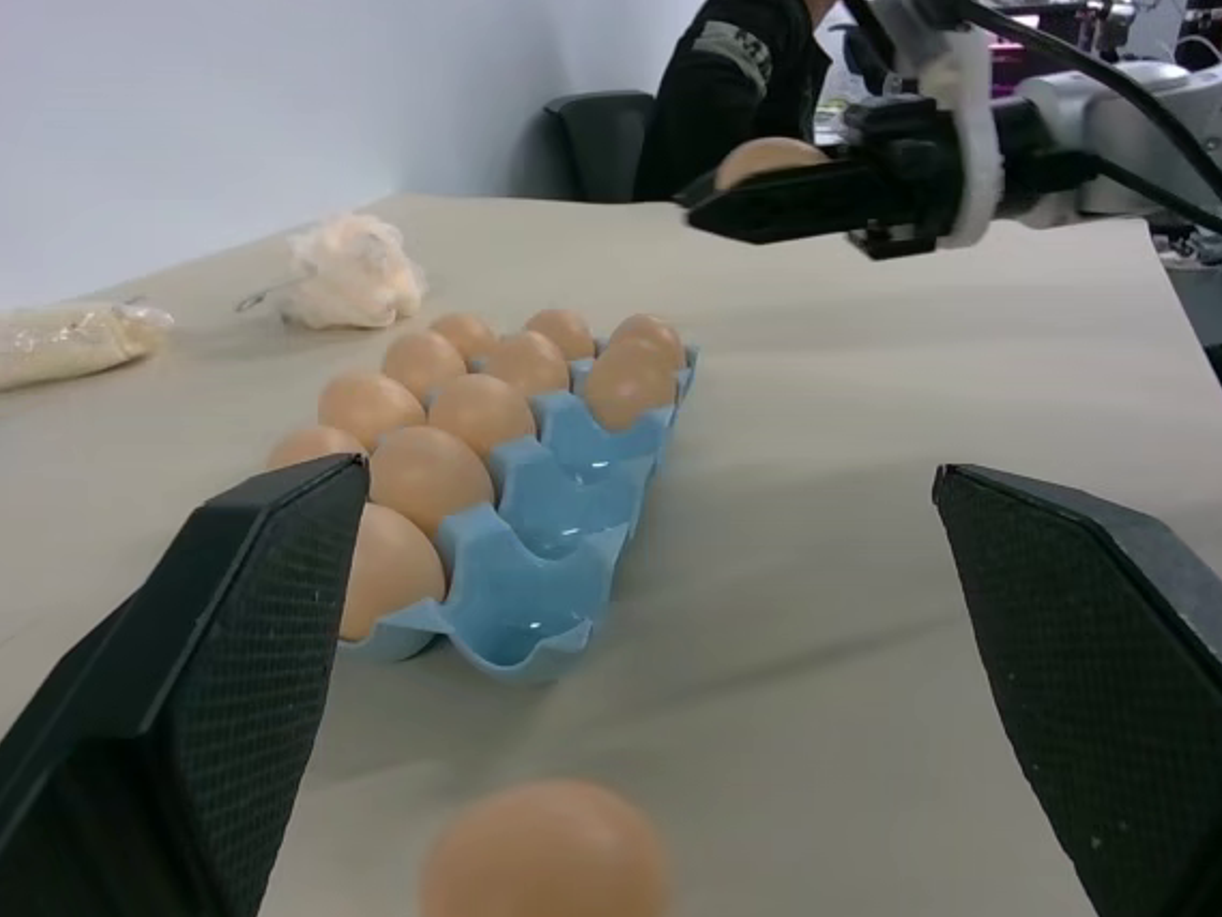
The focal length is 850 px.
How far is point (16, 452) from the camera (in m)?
0.41
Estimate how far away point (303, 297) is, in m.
0.57
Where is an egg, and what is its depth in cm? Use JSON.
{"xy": [553, 864], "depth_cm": 15.0}
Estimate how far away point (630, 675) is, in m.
0.24
